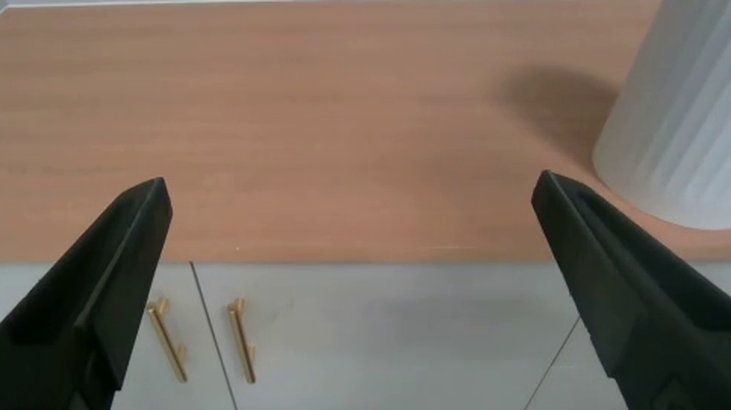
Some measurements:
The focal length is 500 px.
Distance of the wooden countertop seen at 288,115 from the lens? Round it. About 58 centimetres from the camera.
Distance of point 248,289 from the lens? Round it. About 47 centimetres from the camera.
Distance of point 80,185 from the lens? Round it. About 47 centimetres from the camera.
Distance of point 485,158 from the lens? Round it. About 53 centimetres from the camera.
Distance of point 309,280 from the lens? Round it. About 47 centimetres from the camera.
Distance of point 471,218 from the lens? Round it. About 46 centimetres from the camera.
